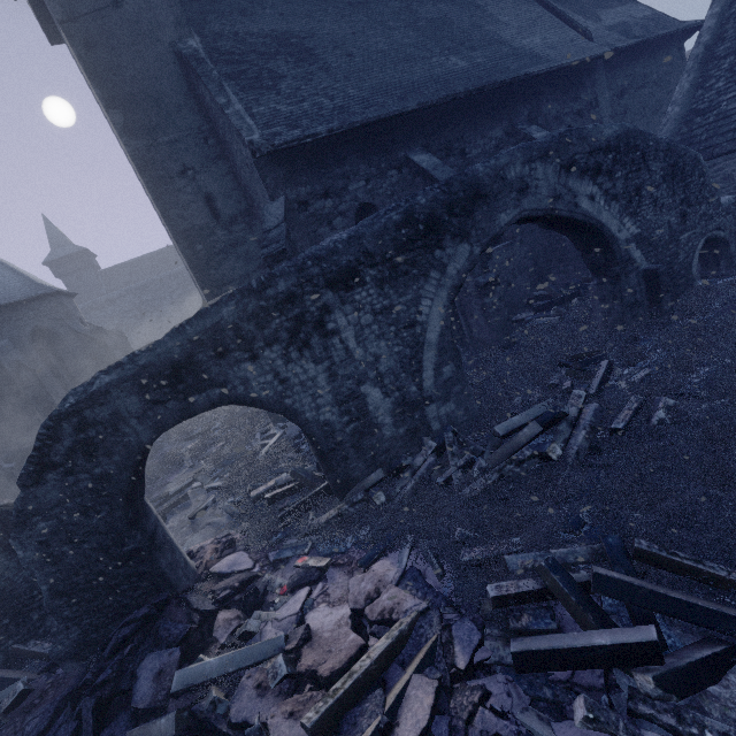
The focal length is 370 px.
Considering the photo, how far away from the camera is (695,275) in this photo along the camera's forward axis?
909cm

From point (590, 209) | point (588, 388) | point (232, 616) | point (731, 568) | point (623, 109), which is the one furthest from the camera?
point (623, 109)

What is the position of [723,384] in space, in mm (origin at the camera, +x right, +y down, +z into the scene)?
(5592, 262, 5781)

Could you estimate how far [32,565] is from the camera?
17.2ft

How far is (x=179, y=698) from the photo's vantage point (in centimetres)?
433

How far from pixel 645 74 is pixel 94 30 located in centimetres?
1915

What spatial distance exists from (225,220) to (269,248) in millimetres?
3509

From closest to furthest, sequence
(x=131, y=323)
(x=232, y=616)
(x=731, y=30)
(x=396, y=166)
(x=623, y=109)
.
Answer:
(x=232, y=616) → (x=396, y=166) → (x=731, y=30) → (x=623, y=109) → (x=131, y=323)

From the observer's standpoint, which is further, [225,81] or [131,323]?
[131,323]

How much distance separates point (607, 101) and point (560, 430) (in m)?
14.4

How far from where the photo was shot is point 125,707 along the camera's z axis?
177 inches

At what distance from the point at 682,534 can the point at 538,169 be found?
6.39m

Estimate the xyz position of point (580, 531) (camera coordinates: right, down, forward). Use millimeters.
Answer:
(2671, 2063, 4633)

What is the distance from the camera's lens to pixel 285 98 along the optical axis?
32.3 feet

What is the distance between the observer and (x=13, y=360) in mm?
13188

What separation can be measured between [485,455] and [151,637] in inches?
222

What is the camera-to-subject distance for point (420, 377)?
695 centimetres

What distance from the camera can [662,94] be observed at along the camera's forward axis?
15.3 m

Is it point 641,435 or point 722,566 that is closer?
point 722,566

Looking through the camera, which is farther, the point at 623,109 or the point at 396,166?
the point at 623,109

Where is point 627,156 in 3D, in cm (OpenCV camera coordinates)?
(545, -444, 774)

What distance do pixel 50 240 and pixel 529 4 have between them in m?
47.4

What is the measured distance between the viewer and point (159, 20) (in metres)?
9.92
